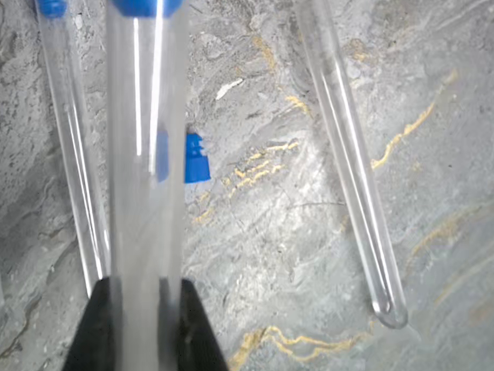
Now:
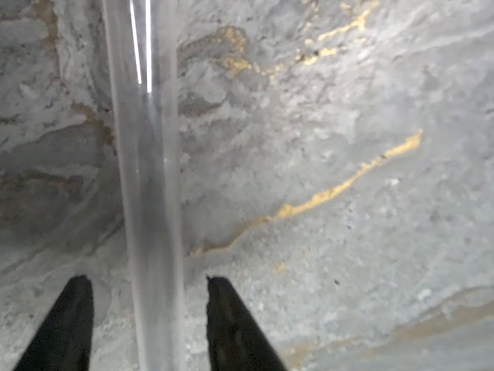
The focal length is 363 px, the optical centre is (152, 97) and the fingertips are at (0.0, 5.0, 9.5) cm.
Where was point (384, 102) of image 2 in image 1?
[433, 56]
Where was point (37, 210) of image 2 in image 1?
[275, 167]
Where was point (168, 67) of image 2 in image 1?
[333, 63]
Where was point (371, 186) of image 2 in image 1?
[445, 101]
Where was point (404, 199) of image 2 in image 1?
[463, 104]
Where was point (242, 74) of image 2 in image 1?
[364, 60]
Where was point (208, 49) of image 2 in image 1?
[346, 51]
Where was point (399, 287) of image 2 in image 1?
[483, 159]
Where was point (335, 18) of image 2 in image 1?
[397, 24]
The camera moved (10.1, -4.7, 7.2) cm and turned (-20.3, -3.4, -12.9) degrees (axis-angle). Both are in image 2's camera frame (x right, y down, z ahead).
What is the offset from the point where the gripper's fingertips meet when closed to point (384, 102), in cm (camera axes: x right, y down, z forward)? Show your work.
Match in image 1: (433, 56)
Lens distortion: small
Without the rotation = (433, 56) rotated by (20.3, 3.4, 12.9) degrees = (511, -11)
Disparity in x = 511 - 384 = 127 px
Pixels from centre = 511 - 152 = 359 px
Depth = (focal length · move right - pixels from centre · move ahead) / disparity = (363 · 10.1 - 359 · 7.2) / 127 = (3666.3 - 2584.8) / 127 = 1081.5 / 127 = 8.5 cm
Right of the camera = (x - centre x) · depth / focal length = (384 - 152) · 8.5 / 363 = 5.4 cm
Down from the camera = (y - centre y) · depth / focal length = (102 - 97) · 8.5 / 363 = 0.1 cm
From the fingertips = (right, down, depth) - fingertips = (5.4, 0.1, 8.5) - (0.0, 5.0, 9.5) = (5.4, -4.9, -1.0) cm
If I closed now, would that point be between the fingertips? no
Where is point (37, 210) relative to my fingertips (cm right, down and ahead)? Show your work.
Match in image 1: (275, 167)
Lens distortion: small
Without the rotation = (275, 167) rotated by (20.3, 3.4, 12.9) degrees = (293, 67)
Disparity in x = 293 - 37 = 256 px
Pixels from centre = 293 - 152 = 141 px
Depth = (focal length · move right - pixels from centre · move ahead) / disparity = (363 · 10.1 - 141 · 7.2) / 256 = (3666.3 - 1015.2) / 256 = 2651.1 / 256 = 10.4 cm
Right of the camera ≈ -3.3 cm
Down from the camera ≈ 3.0 cm
From the fingertips = (right, down, depth) - fingertips = (-3.3, 3.0, 10.4) - (0.0, 5.0, 9.5) = (-3.3, -2.0, 0.9) cm
If I closed now, would that point be between the fingertips? no
